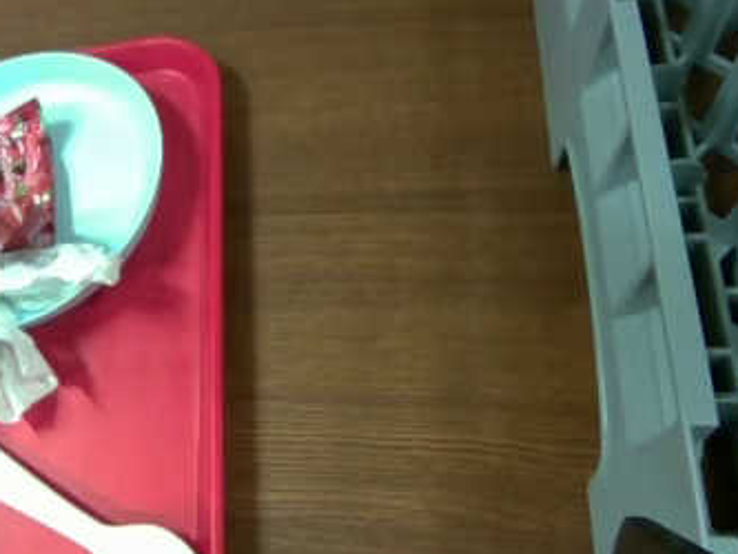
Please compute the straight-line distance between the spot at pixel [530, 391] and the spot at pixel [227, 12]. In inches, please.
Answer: about 11 inches
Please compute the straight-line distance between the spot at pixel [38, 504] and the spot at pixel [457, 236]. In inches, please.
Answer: about 9 inches
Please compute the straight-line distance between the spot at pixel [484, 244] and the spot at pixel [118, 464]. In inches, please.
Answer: about 8 inches
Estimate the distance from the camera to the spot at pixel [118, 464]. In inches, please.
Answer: about 12 inches
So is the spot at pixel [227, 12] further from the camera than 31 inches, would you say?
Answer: no
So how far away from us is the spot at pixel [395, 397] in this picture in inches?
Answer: about 13 inches
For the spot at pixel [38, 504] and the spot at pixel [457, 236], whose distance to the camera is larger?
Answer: the spot at pixel [457, 236]
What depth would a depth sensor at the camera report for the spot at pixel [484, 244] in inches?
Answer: about 14 inches
